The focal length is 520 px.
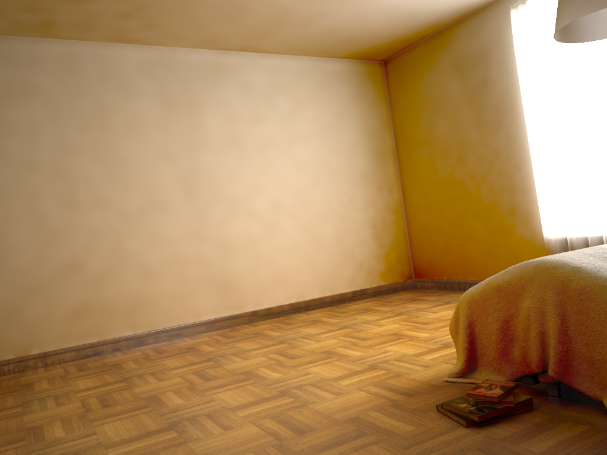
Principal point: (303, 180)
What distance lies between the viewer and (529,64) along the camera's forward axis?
4.07 meters

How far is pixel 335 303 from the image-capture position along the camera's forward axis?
5014 mm

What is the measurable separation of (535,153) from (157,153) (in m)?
3.05

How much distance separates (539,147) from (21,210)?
12.8ft

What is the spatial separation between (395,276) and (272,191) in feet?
5.32

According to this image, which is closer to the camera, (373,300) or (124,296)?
(124,296)

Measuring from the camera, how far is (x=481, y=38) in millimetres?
4578

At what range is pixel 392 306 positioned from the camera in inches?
177

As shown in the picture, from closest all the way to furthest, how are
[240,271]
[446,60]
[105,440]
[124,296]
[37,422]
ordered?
[105,440]
[37,422]
[124,296]
[240,271]
[446,60]

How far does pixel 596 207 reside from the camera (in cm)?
370

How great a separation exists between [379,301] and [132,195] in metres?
2.40

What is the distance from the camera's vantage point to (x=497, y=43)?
444cm

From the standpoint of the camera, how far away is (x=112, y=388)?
2.90 metres

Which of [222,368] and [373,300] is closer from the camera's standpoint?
[222,368]

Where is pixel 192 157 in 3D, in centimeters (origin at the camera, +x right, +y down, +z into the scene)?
(-96, -20, 454)

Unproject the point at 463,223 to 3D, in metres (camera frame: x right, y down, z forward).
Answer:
(1.49, 0.40, 4.88)

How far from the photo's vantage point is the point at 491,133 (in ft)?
14.9

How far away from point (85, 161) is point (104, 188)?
252 mm

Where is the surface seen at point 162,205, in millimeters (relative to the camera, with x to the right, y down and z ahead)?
(-1170, 207, 4353)

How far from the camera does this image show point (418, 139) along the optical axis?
5345 mm

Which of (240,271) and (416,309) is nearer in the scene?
(416,309)

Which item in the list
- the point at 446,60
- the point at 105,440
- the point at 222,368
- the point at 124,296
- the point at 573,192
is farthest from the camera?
the point at 446,60

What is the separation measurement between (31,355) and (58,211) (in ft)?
3.41
